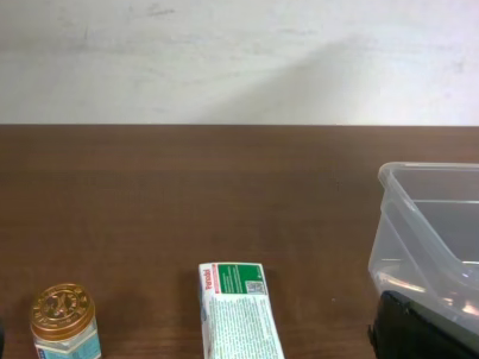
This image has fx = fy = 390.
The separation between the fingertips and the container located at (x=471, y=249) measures 0.357 m.
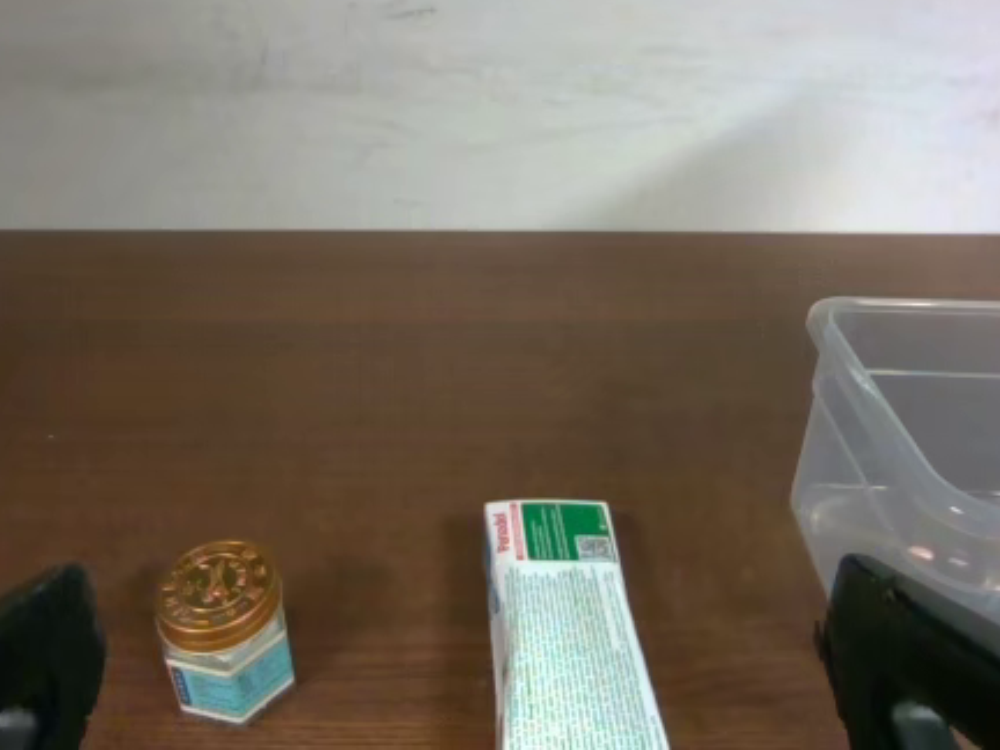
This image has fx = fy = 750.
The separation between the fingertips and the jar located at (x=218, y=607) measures 0.173 m.
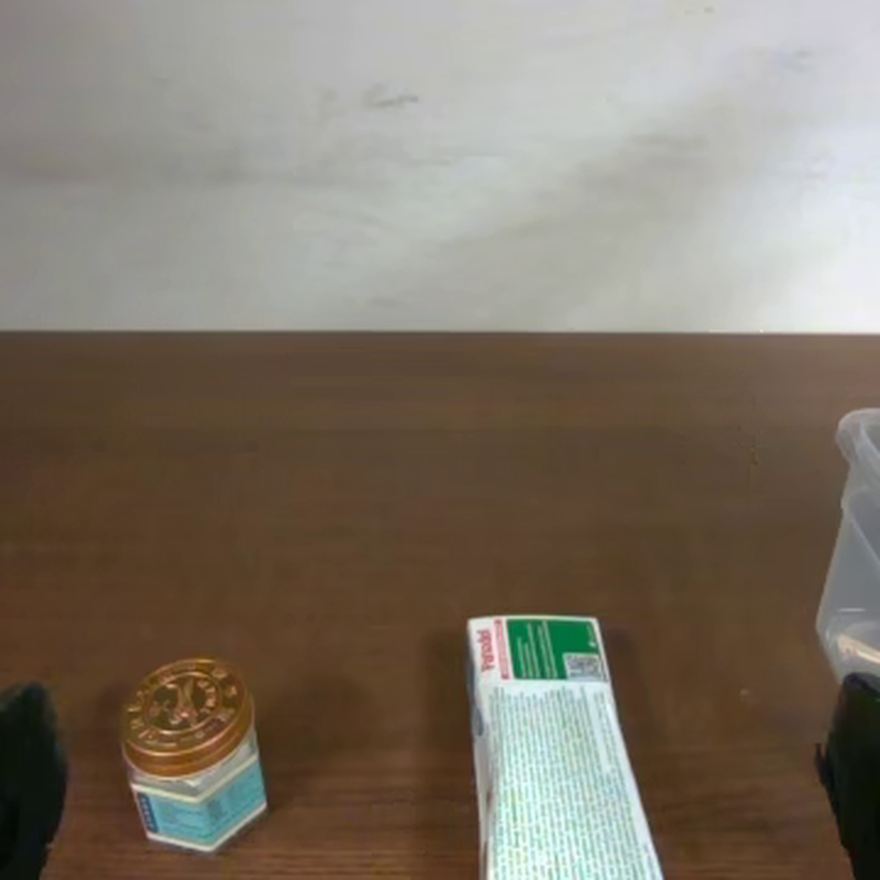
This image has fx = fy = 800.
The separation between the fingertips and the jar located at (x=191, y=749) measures 0.172 m.
